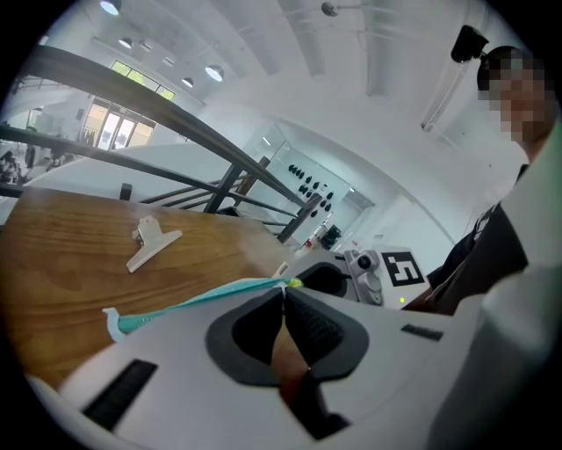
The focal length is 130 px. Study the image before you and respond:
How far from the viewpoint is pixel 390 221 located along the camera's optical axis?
2.04m

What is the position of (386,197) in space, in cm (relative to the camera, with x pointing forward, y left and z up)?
(295.8, -282.5, 68.5)

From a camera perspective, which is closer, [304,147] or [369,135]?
[369,135]

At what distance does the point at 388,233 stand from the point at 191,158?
330.4 cm

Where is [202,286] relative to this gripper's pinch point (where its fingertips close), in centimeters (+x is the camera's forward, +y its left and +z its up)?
(14.4, 18.5, -8.9)

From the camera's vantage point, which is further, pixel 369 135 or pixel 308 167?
pixel 308 167

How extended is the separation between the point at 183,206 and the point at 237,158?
1.93 m

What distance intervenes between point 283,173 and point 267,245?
4.28 metres

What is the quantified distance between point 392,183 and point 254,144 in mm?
3342

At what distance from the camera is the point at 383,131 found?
1.66 m

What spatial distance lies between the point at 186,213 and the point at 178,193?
1.90 metres

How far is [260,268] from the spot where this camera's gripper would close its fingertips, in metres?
0.38

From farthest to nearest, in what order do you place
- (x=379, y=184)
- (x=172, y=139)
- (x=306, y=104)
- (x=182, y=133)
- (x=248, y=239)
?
1. (x=172, y=139)
2. (x=379, y=184)
3. (x=306, y=104)
4. (x=248, y=239)
5. (x=182, y=133)

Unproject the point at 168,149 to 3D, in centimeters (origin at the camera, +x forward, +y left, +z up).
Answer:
(126.9, 147.2, 95.0)

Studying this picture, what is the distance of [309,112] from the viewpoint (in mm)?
2215

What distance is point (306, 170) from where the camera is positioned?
420.7 cm

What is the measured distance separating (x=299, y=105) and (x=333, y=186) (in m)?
2.42

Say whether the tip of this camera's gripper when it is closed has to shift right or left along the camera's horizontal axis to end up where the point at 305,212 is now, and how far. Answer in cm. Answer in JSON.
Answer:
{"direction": "right", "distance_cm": 36.2}

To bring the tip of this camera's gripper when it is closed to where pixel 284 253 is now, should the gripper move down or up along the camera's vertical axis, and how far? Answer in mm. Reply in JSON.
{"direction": "down", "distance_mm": 118}

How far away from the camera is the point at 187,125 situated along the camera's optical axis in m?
0.33

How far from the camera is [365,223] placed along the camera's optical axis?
3.01 meters

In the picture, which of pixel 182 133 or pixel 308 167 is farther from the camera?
pixel 308 167

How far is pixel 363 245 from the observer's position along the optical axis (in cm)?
240.1

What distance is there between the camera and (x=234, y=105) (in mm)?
3456

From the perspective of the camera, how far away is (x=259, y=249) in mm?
576

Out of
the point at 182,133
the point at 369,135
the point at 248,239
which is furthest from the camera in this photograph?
the point at 369,135

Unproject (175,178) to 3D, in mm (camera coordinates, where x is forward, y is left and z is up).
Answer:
(451, 446, 185)
